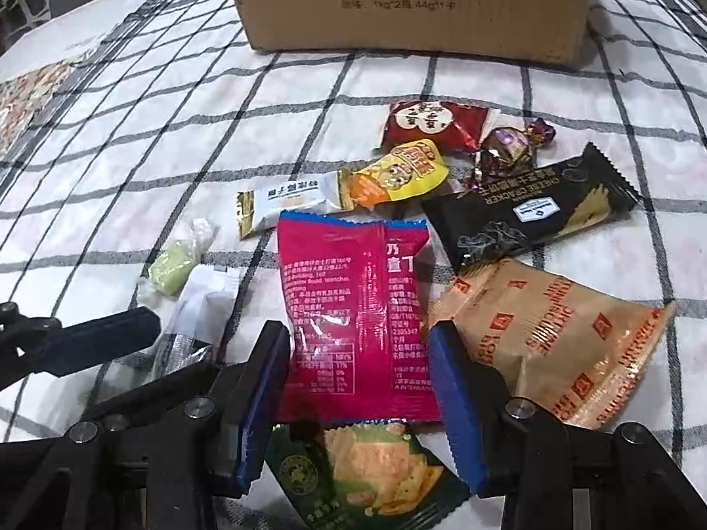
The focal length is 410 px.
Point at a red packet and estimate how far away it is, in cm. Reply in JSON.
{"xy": [350, 290], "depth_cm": 12.7}
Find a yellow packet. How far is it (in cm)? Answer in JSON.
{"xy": [409, 172], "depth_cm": 16.8}
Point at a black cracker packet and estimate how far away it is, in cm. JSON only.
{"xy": [500, 219], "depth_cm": 15.7}
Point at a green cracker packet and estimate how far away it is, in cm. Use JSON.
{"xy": [365, 486], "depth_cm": 10.6}
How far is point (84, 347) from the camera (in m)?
0.124
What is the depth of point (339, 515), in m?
0.103
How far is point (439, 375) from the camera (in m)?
0.103
